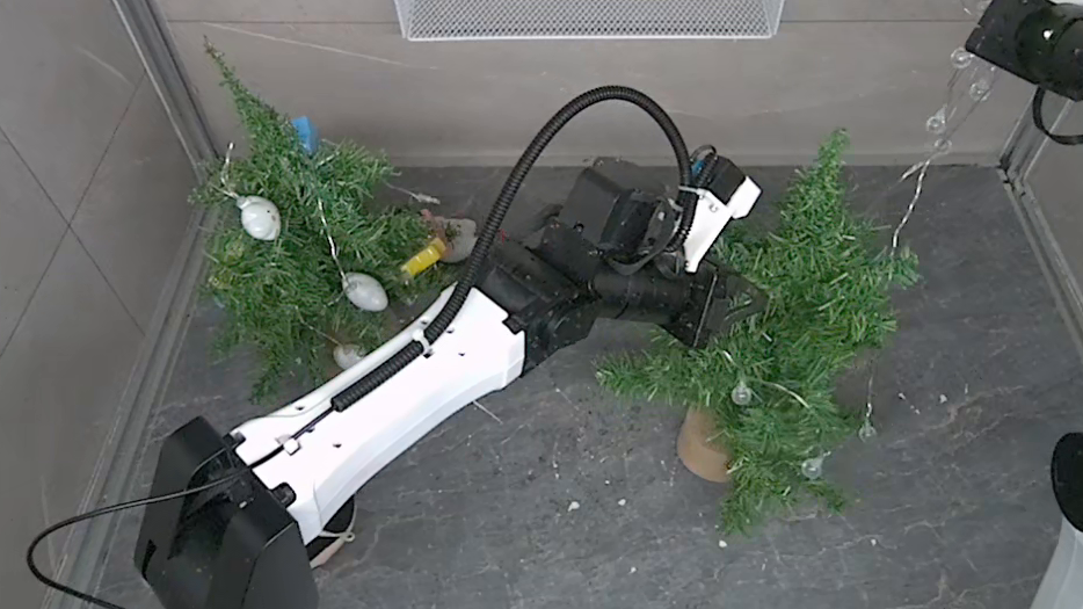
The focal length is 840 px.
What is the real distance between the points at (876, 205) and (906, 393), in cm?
30.1
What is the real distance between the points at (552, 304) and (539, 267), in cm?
3.6
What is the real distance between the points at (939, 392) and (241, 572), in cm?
82.5
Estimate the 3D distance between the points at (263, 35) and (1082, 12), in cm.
91.9
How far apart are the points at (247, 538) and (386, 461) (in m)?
0.099
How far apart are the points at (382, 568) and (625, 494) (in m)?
0.265
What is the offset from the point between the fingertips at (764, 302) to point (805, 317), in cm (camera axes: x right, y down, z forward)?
3.8, 1.4, 0.9
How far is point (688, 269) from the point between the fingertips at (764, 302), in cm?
10.4
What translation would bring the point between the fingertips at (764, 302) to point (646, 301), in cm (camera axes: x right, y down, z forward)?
-11.0, -0.8, -8.6
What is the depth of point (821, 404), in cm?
69.7
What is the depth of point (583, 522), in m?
0.899
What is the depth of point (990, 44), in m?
0.658
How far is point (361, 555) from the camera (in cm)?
87.6
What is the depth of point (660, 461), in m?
0.941
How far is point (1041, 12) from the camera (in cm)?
63.3
